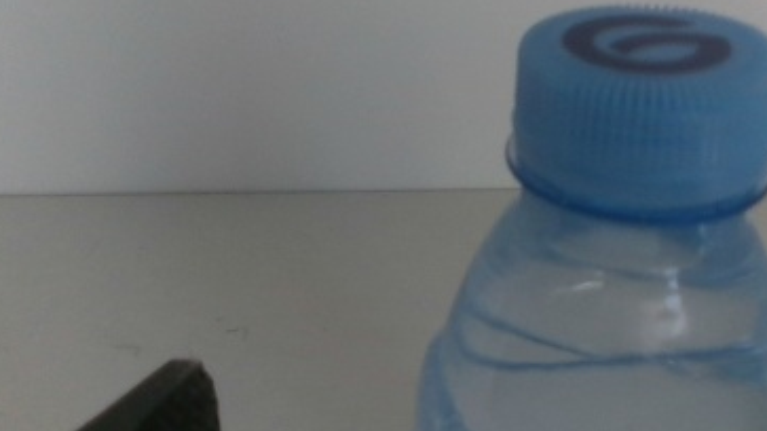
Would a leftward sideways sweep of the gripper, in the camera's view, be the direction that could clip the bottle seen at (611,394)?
No.
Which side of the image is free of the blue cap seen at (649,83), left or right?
Left.
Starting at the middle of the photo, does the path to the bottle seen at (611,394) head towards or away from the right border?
Towards.
